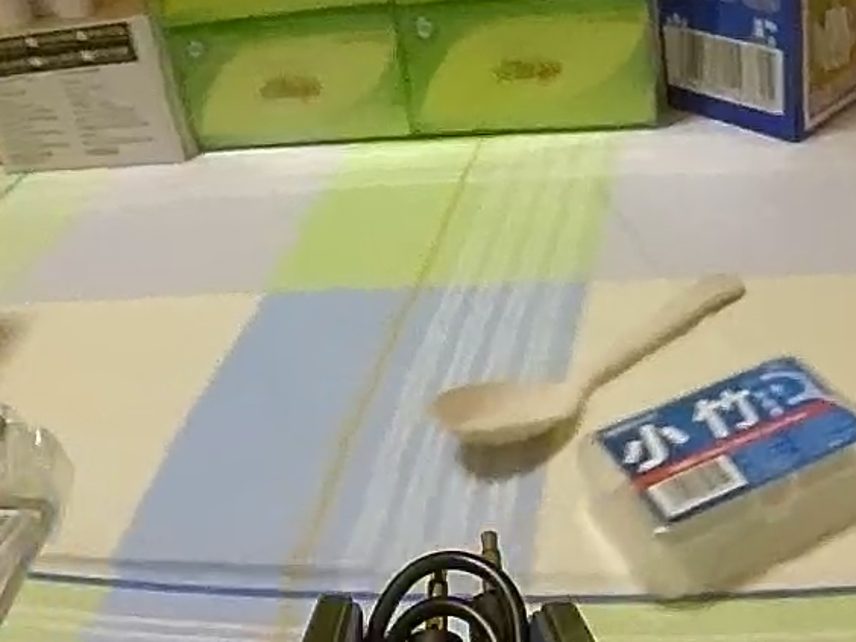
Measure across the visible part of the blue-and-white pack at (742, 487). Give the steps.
Actual size ~ 6.0 cm
Opposite edges: (701, 387), (774, 564)
Size in pixels = sqrt((774 - 701)**2 + (564 - 387)**2) = 191 px
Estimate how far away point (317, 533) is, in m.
0.374
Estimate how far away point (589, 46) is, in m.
0.556
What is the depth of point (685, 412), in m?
0.347
